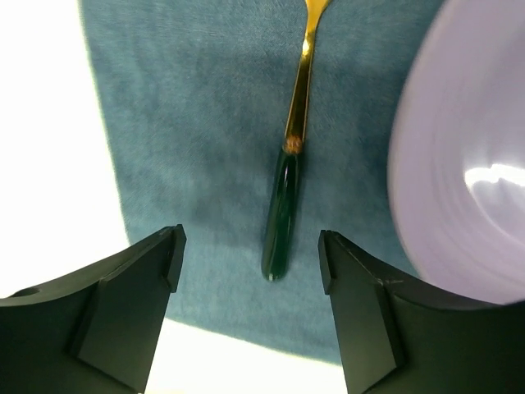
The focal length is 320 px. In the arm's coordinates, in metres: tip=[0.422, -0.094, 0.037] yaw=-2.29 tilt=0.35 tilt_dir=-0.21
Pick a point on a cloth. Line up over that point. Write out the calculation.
Cloth: at (195, 75)
Where the gripper would land: (255, 217)
Gap right in the picture: about -0.025 m
Gap up in the picture: about 0.066 m
Picture right, in the arm's axes = (cos(yaw), sin(yaw)) = (cos(-2.29), sin(-2.29)) = (-0.659, -0.752)
Picture up, in the arm's axes = (-sin(yaw), cos(yaw)) = (0.752, -0.659)
Move = gap right * picture right + gap up * picture up = -0.025 * (-0.659, -0.752) + 0.066 * (0.752, -0.659) = (0.066, -0.025) m
Target = tip + move = (0.422, -0.094) + (0.066, -0.025) = (0.488, -0.119) m
Distance to move = sqrt(0.066^2 + (-0.025)^2) = 0.071 m
Lined up before moving (within 0.02 m)? 0.071 >= 0.02, so no
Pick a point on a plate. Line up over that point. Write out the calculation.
Plate: at (456, 155)
Where the gripper would land: (255, 217)
Gap right in the picture: about 0.078 m
Gap up in the picture: about 0.044 m
Picture right, in the arm's axes = (cos(yaw), sin(yaw)) = (cos(-2.29), sin(-2.29)) = (-0.659, -0.752)
Picture up, in the arm's axes = (-sin(yaw), cos(yaw)) = (0.752, -0.659)
Move = gap right * picture right + gap up * picture up = 0.078 * (-0.659, -0.752) + 0.044 * (0.752, -0.659) = (-0.018, -0.088) m
Target = tip + move = (0.422, -0.094) + (-0.018, -0.088) = (0.404, -0.182) m
Distance to move = sqrt((-0.018)^2 + (-0.088)^2) = 0.090 m
Lined up before moving (within 0.02 m)? 0.090 >= 0.02, so no
